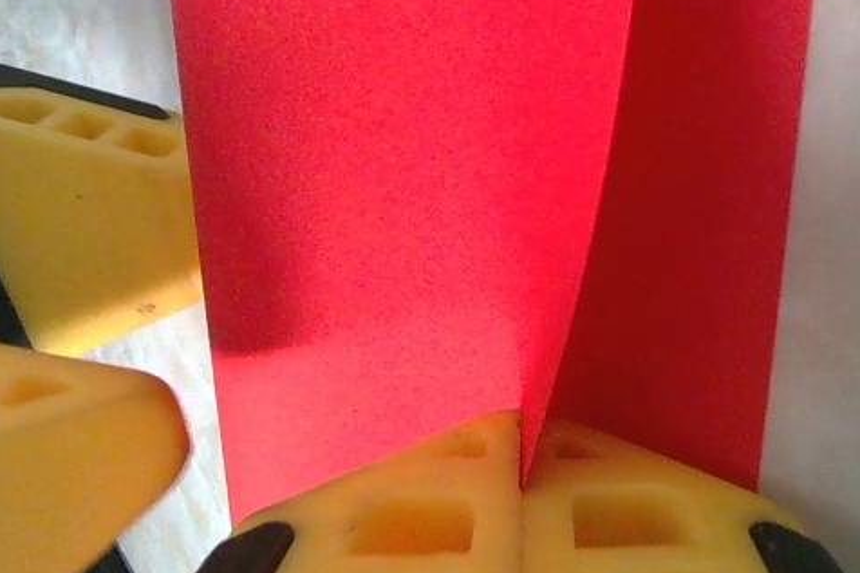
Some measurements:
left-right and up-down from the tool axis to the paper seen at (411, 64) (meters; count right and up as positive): (-0.014, +0.046)
